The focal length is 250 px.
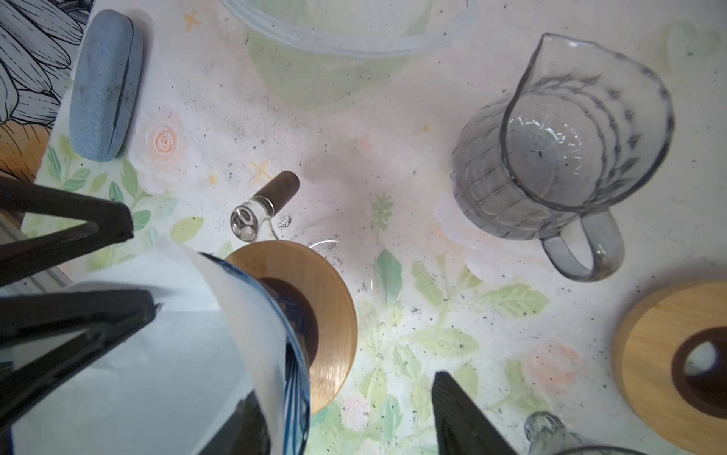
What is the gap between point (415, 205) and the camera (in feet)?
0.803

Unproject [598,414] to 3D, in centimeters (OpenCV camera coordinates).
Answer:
(20.8, 13.9, 21.8)

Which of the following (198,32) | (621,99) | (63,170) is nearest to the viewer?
(621,99)

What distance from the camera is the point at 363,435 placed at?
0.269 m

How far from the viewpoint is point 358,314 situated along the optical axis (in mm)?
264

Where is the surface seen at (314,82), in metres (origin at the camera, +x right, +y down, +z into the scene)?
(-0.043, -0.152, 0.262)

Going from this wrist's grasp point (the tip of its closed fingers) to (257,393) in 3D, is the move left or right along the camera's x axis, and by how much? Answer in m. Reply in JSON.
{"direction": "left", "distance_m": 0.027}

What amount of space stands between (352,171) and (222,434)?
224 millimetres

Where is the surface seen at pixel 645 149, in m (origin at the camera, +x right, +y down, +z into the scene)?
(0.151, -0.045, 0.133)

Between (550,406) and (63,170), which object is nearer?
(550,406)

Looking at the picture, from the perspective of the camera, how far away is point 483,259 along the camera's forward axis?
23.3cm

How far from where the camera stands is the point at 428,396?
251mm

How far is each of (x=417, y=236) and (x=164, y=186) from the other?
309 mm

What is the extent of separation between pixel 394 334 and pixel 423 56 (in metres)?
0.251

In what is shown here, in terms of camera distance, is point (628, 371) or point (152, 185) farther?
point (152, 185)

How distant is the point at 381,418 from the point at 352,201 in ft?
0.690

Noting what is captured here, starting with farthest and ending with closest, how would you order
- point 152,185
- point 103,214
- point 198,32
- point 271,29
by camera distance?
point 152,185
point 198,32
point 271,29
point 103,214

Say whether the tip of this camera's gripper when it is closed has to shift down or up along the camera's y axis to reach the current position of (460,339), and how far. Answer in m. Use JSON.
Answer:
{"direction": "down", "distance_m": 0.037}

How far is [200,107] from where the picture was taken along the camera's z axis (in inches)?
11.66

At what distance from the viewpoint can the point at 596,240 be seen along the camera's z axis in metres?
0.141

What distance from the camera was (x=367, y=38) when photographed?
0.813 ft

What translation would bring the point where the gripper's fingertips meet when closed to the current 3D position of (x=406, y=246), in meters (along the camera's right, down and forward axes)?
(0.049, -0.045, 0.155)

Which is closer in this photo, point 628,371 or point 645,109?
point 645,109

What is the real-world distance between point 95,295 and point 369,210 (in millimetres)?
205

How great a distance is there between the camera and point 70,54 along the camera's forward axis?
1.234 ft

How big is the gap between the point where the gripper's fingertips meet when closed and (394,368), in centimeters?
18.2

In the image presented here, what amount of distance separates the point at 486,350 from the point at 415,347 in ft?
0.210
